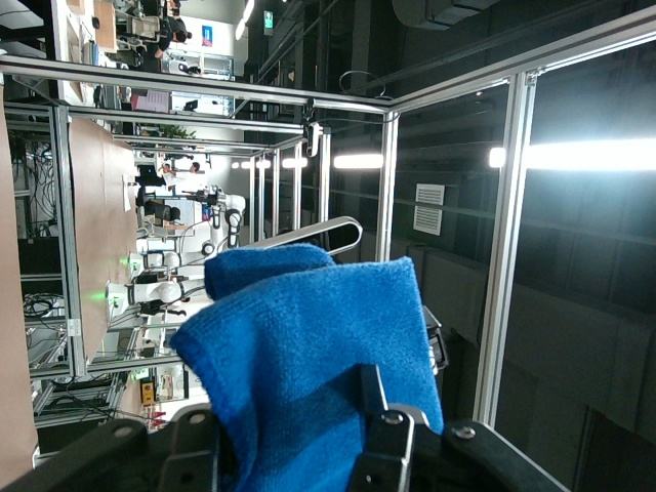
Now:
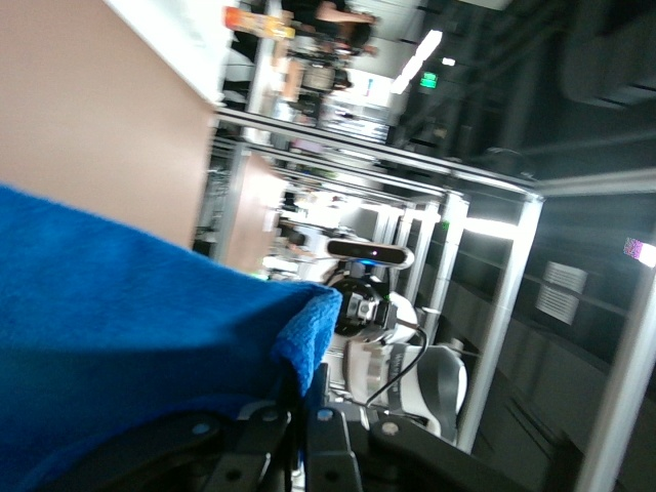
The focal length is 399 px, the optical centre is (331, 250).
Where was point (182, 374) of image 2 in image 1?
moved
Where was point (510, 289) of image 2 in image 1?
[388, 211]
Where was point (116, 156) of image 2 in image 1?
out of view
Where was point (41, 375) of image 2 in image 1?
out of view
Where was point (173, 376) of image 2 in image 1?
moved
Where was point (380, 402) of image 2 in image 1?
hidden
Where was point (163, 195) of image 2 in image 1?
out of view
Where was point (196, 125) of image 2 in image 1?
out of view
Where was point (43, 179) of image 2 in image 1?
out of view
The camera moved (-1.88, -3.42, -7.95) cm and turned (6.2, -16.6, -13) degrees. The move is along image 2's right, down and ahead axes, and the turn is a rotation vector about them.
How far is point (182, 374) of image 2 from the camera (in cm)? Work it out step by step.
In image 1: it moved, so can't triangulate
Estimated depth ≈ 13.3 cm
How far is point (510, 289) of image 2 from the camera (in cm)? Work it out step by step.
In image 1: (388, 211)
Lens distortion: small
Corrected for the turn = (388, 211) rotated by (-6.2, 16.6, 13) degrees = (517, 282)
Shift in x = 517 - 510 = 7 px, too small to triangulate
Estimated depth ≈ 142.9 cm
